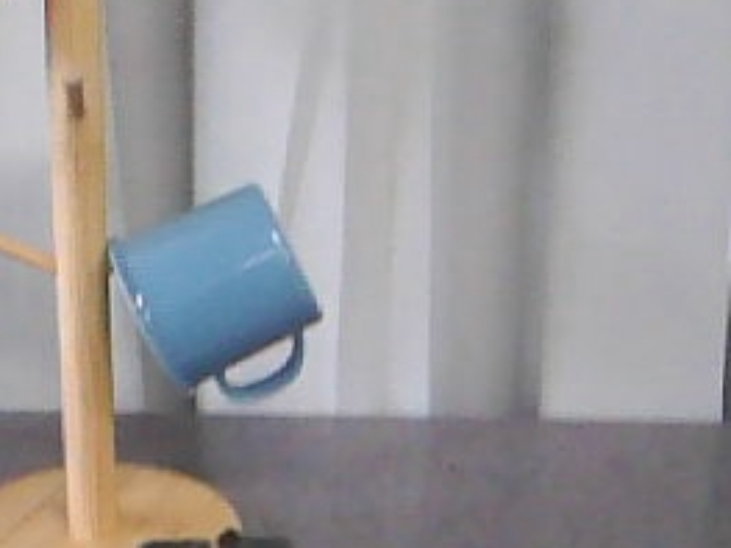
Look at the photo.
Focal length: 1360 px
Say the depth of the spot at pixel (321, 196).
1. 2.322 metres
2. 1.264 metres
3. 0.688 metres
3
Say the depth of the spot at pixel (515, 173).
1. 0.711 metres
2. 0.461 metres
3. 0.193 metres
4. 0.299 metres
1
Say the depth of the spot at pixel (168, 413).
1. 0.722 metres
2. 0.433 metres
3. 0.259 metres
1
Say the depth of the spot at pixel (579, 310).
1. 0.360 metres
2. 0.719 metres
2
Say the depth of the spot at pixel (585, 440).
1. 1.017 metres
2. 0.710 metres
2
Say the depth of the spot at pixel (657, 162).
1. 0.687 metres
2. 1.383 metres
1
